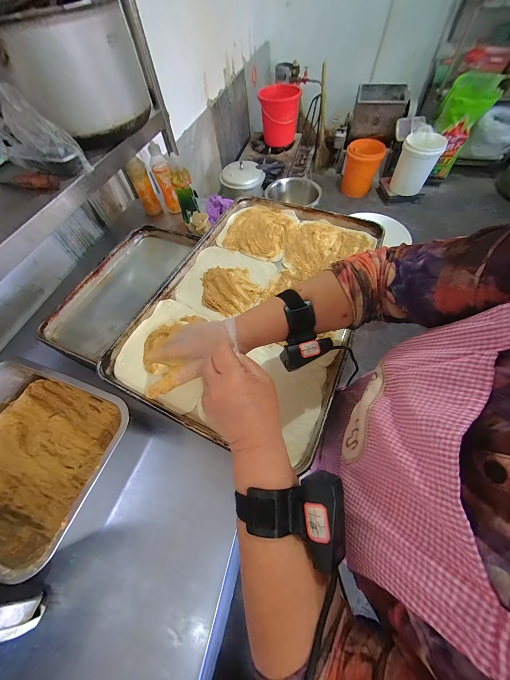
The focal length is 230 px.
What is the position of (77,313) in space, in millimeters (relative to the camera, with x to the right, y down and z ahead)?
(-414, -62, 542)

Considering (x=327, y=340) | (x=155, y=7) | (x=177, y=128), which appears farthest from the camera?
(x=177, y=128)

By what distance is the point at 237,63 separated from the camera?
67.61 inches

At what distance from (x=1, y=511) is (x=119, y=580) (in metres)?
0.26

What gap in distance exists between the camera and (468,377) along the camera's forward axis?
19.0 cm

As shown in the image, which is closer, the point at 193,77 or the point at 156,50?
the point at 156,50

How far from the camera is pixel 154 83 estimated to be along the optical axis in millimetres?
690

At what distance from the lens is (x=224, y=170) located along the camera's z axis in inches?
56.86

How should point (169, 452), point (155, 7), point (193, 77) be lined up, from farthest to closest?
point (193, 77), point (155, 7), point (169, 452)

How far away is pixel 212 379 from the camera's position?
0.23 m

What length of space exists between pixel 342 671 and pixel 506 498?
0.17 metres

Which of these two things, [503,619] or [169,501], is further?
[169,501]

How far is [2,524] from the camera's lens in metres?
0.40

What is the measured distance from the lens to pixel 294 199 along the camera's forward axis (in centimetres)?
88.2

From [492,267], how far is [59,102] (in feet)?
2.79

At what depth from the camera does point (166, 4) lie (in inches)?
40.12

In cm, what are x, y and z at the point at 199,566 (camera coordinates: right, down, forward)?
(-9.9, 40.4, 41.6)

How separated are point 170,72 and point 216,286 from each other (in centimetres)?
165.3

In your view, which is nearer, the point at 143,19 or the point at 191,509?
the point at 191,509

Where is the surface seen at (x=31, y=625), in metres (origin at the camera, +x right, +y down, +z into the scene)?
(-0.360, 0.458, 0.375)

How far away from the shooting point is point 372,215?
1.01 m

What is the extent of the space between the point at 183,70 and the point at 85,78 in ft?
4.03

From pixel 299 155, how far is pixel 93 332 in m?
2.47
